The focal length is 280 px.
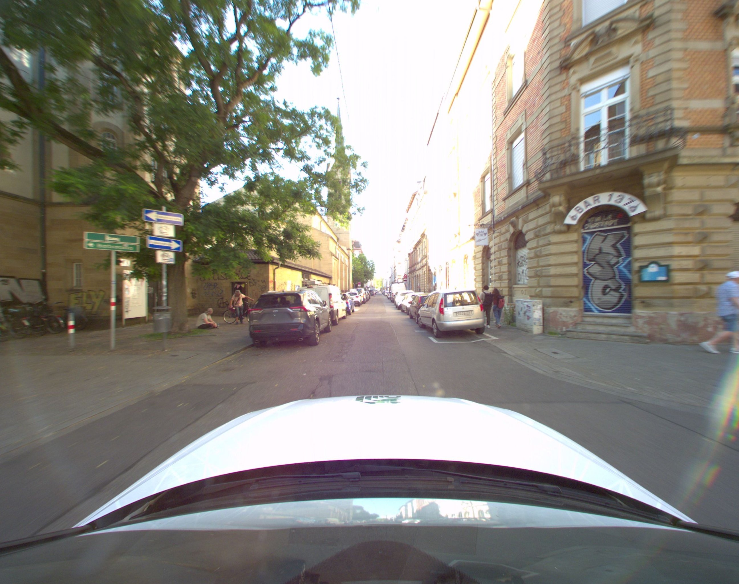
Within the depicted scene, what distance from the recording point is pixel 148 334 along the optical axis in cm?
935

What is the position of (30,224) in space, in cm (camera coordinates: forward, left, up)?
(1095, 1363, 258)

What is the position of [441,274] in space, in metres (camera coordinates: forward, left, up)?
(26.38, -6.35, 1.52)

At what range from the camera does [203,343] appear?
8.17 m

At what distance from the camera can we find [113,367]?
5.81 m

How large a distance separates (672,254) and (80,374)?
44.5ft

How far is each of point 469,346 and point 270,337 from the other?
18.0 ft

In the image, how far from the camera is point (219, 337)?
937cm

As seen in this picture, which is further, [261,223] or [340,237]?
[340,237]

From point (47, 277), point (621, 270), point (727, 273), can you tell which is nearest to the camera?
point (727, 273)

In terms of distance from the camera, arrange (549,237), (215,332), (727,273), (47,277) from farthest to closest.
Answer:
(47,277) > (215,332) > (549,237) > (727,273)

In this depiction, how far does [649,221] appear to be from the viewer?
7.32 meters

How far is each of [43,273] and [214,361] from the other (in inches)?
444

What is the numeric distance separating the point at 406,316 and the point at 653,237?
39.8ft

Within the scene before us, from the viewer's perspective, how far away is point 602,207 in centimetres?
802

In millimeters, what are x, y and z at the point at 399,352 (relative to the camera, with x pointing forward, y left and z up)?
(7105, -634, -1583)

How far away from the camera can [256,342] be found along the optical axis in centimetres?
757

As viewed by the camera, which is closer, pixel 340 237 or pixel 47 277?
pixel 47 277

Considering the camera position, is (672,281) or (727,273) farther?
(672,281)

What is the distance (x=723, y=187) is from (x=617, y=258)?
2651 mm

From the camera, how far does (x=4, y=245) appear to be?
10.2m

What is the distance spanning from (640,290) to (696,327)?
1395 millimetres

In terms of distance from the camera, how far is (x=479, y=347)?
25.6 ft
